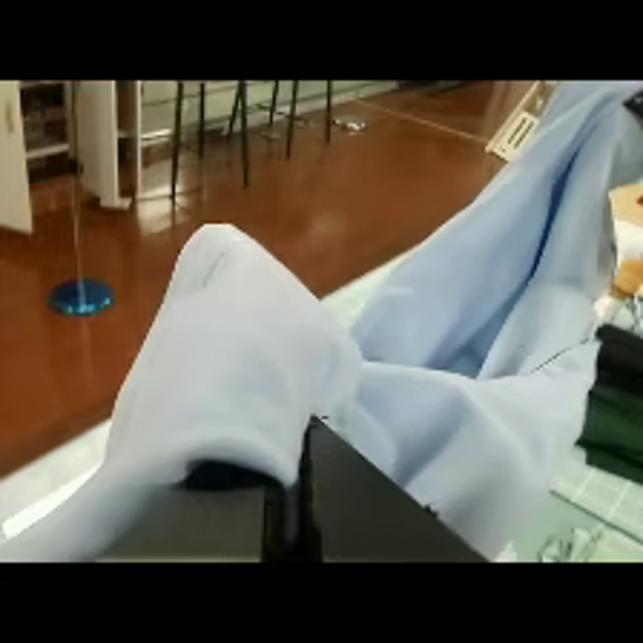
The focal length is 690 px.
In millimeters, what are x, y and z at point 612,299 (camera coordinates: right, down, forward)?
(672, -70, 1477)

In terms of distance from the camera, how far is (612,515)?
0.983m

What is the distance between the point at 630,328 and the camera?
1370 millimetres

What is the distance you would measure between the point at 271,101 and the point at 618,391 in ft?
12.367

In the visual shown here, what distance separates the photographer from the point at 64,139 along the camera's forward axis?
3.297 m

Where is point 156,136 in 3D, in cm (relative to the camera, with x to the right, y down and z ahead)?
(-80.1, -110.5, 387.2)

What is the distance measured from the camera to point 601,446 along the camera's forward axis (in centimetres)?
109.4

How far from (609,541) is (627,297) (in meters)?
0.751

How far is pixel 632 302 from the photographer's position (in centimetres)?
145.9

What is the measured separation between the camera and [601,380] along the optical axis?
4.036 feet

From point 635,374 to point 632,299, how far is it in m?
0.286

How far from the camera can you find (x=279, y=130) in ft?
15.740

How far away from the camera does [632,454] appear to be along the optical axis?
1.076 meters

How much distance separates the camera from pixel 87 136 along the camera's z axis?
10.641 feet

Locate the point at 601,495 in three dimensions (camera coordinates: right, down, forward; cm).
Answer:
(44.4, 23.9, 101.3)
